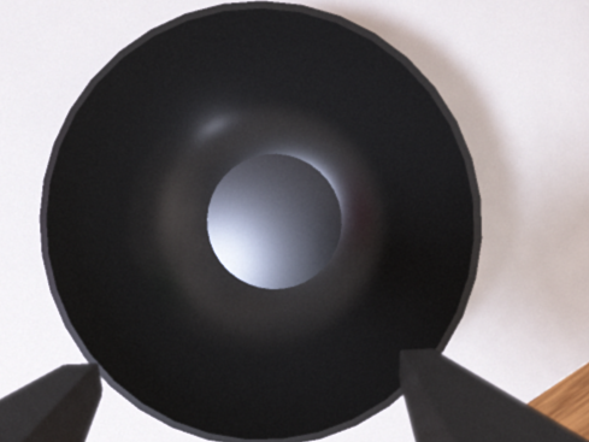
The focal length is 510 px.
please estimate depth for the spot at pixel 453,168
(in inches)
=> 8.1in.
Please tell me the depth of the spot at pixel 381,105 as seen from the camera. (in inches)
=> 9.0in.
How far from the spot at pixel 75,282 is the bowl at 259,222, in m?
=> 0.094m.
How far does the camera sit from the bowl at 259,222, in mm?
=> 268mm.
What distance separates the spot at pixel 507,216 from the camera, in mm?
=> 262mm.
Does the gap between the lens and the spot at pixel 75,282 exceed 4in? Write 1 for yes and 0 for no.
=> 1
